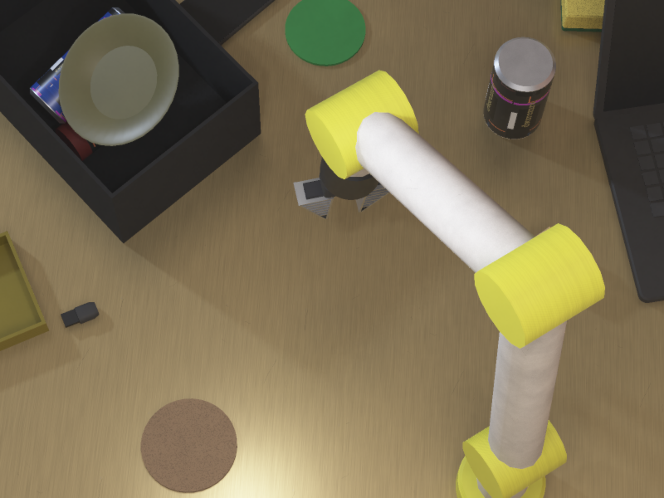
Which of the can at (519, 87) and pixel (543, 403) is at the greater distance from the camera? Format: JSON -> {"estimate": "can at (519, 87)"}
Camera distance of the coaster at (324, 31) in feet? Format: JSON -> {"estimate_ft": 6.2}
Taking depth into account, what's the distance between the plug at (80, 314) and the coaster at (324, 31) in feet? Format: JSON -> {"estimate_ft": 1.4}
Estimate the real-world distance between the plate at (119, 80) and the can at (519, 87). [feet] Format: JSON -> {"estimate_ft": 1.4}
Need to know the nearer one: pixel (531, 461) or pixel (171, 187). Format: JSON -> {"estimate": "pixel (531, 461)"}
